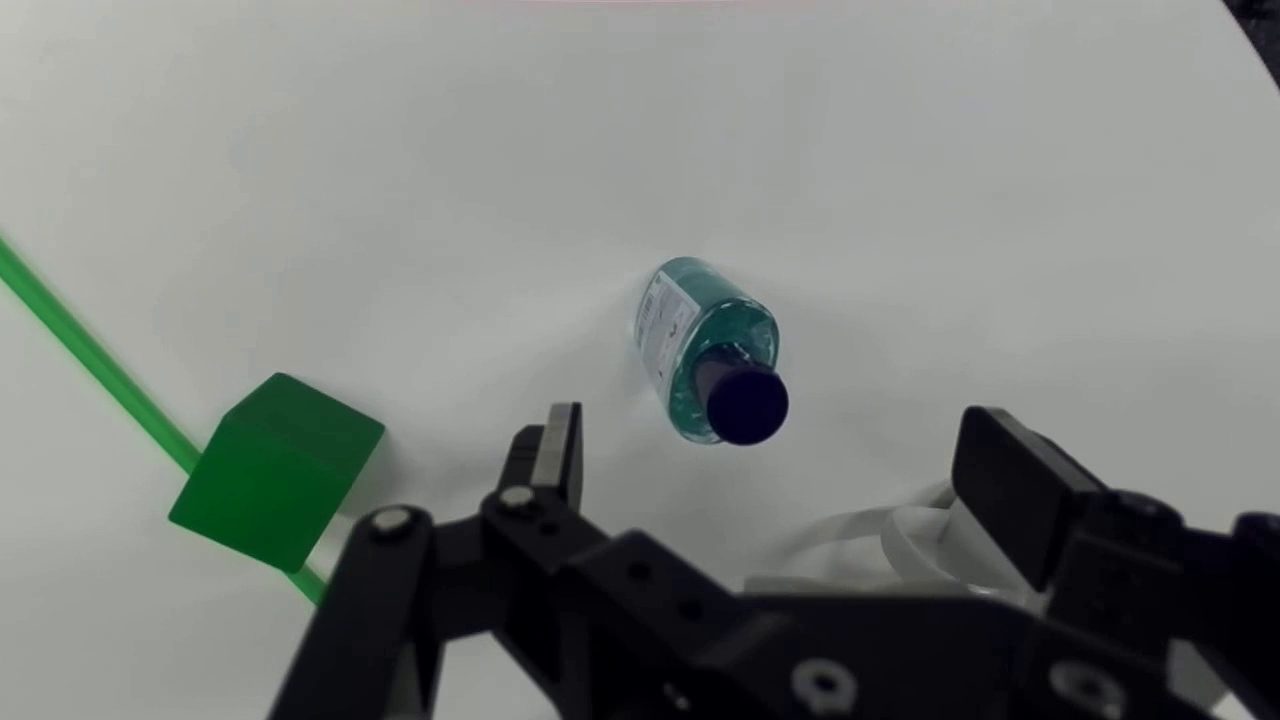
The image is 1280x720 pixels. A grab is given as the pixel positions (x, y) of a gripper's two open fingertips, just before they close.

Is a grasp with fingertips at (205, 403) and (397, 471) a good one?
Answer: Yes

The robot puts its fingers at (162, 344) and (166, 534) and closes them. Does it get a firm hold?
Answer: No

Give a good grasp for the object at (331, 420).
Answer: [[203, 420], [372, 503]]

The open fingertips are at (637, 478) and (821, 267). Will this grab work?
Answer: Yes

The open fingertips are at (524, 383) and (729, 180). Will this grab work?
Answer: No

